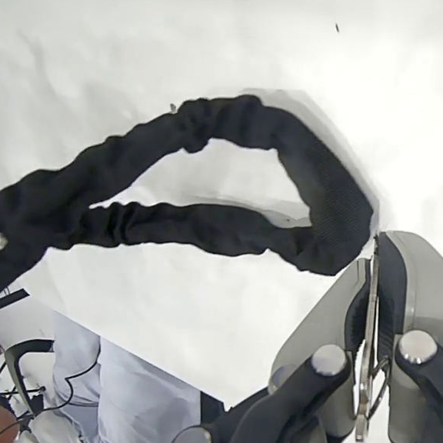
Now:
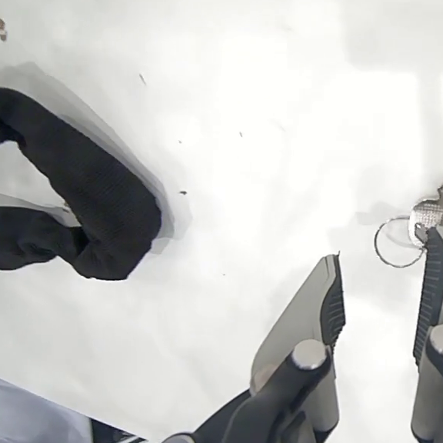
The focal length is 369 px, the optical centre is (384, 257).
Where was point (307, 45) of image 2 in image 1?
[372, 119]
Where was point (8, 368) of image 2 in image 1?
[151, 351]
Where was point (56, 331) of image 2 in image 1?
[191, 322]
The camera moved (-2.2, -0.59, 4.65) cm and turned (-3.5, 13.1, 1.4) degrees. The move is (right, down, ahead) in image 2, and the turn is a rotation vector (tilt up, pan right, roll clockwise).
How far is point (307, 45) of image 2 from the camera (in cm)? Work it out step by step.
Same point in image 1: (372, 119)
Lens distortion: small
With the camera's turn undone = (372, 119) rotated by (3.5, -13.1, -1.4) degrees = (280, 88)
Disparity in y = 88 - 45 = 43 px
Pixels from centre = 88 - 257 = -169 px
Depth = (focal length * move down - pixels from centre * move ahead) / disparity = (369 * (-0.59) - (-169) * 4.65) / 43 = (-217.71 - (-785.85)) / 43 = 568.14 / 43 = 13.2 cm
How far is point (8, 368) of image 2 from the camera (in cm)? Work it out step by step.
Same point in image 1: (151, 351)
Lens distortion: too large to triangulate
Estimated depth: about 29.9 cm
